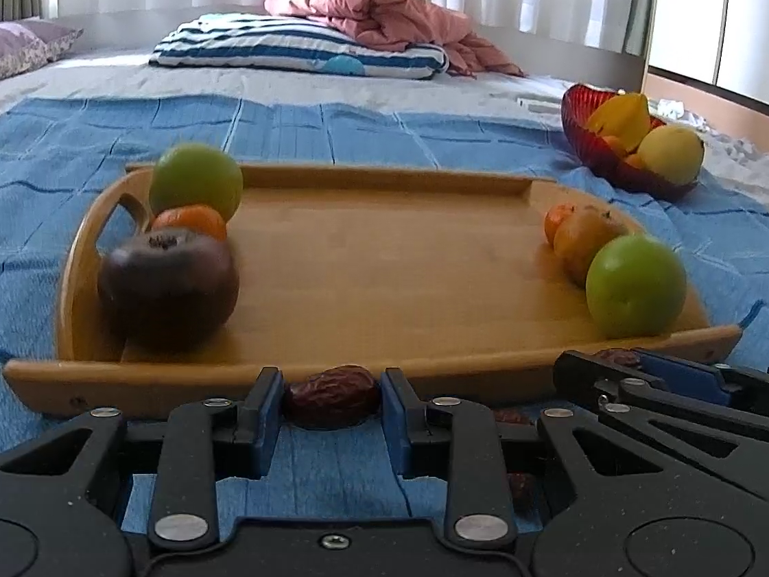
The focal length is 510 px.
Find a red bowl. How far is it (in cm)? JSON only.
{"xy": [582, 99], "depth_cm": 64.1}
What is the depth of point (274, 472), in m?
0.17
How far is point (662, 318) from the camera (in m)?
0.23
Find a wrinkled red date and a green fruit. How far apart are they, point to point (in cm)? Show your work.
Wrinkled red date: at (338, 397), depth ~ 13.9 cm
Green fruit: at (636, 285), depth ~ 22.9 cm
Offset across the image ~ 15.5 cm
Depth offset = 22.9 - 13.9 = 9.0 cm
Distance = sqrt(offset across the image**2 + depth offset**2) = sqrt(15.5**2 + 9.0**2) = 17.9 cm
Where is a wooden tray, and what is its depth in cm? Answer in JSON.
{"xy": [430, 273], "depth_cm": 30.9}
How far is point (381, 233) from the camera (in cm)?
35.2
